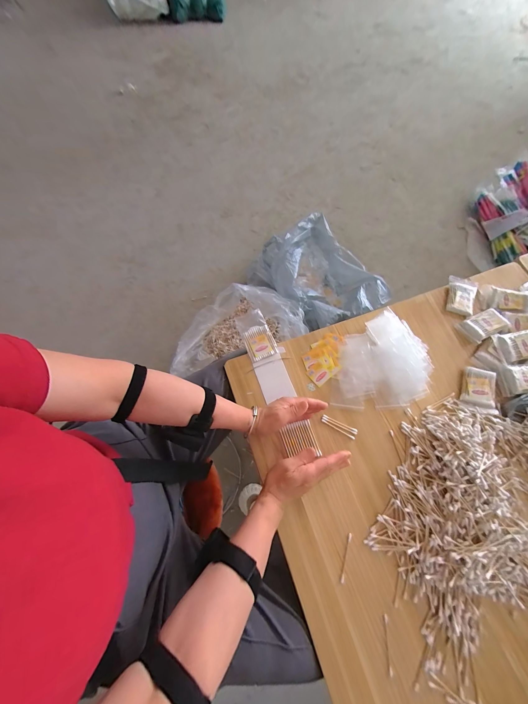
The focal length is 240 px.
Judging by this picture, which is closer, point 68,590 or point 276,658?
point 68,590

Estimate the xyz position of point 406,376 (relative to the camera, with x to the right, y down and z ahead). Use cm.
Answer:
(27.5, 4.7, 47.1)

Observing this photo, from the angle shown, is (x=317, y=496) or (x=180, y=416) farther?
(x=317, y=496)

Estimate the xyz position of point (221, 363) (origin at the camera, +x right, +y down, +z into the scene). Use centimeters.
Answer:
(-9.2, 2.6, 53.5)

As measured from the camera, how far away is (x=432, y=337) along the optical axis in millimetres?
547

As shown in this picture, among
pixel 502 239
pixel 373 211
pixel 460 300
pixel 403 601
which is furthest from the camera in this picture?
pixel 373 211

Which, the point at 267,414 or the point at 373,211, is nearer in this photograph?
the point at 267,414

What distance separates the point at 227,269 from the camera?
1.328 meters

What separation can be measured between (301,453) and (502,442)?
1.260ft

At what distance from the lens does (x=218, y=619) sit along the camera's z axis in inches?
10.17

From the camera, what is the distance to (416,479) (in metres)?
0.437

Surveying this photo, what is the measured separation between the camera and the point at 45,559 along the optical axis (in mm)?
175

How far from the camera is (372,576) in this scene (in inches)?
15.50

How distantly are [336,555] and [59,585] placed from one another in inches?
15.47

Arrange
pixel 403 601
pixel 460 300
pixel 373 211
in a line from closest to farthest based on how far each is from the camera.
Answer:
1. pixel 403 601
2. pixel 460 300
3. pixel 373 211

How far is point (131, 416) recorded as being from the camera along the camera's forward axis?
333 mm

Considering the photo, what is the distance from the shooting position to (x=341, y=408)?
1.591 feet

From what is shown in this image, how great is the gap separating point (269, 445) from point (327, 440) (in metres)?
0.113

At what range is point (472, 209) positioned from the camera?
1.343 m

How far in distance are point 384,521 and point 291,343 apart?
1.172 ft

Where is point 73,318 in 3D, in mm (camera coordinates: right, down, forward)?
(-1134, -199, 1454)

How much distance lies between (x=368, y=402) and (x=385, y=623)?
0.334 m

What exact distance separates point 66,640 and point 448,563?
19.31 inches
